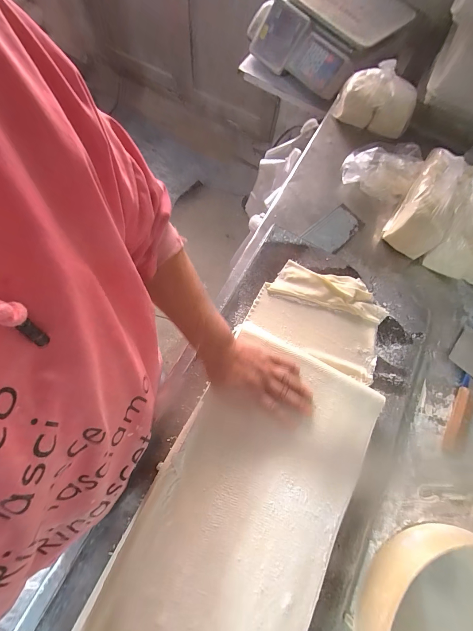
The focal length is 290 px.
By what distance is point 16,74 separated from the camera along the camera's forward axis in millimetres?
138

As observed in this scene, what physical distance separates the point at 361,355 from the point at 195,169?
1.397 metres

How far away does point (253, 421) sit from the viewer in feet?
1.339

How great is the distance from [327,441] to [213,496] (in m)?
0.176

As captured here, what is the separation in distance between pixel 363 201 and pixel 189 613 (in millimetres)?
787

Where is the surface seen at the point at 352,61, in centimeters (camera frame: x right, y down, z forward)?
(27.2, -59.6, 68.0)

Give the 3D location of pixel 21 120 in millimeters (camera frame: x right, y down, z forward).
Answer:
(-105, -95, 142)

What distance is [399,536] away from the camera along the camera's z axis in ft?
1.465

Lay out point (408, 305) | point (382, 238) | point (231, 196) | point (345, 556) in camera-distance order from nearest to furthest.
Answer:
point (345, 556) < point (408, 305) < point (382, 238) < point (231, 196)

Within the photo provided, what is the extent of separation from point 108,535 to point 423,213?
76.2 cm

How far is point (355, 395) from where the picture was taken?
44.1cm

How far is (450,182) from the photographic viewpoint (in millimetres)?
558

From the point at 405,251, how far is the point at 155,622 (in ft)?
2.378

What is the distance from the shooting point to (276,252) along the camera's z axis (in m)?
0.571

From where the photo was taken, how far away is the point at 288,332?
522 mm

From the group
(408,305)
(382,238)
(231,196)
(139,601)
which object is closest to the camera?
(139,601)

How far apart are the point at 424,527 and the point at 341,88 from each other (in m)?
0.932

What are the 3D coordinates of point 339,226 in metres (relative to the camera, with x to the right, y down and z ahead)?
(0.218, -0.190, 0.616)

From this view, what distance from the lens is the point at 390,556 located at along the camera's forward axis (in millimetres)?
423

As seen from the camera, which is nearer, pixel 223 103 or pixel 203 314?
pixel 203 314

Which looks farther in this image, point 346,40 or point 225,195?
point 225,195

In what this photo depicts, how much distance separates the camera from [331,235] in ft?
1.988

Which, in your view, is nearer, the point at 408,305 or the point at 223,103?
the point at 408,305
